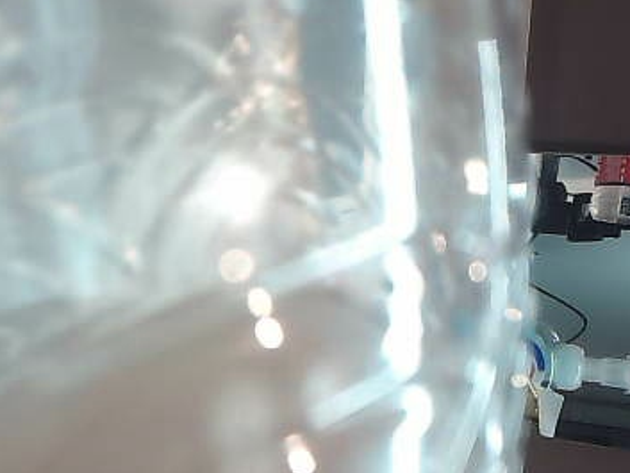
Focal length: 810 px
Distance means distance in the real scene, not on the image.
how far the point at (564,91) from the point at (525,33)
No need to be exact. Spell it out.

Fifty-one millimetres

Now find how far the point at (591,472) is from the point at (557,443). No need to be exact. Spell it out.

Thirty millimetres

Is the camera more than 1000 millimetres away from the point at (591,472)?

No

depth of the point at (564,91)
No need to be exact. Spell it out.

Five hundred forty-three millimetres

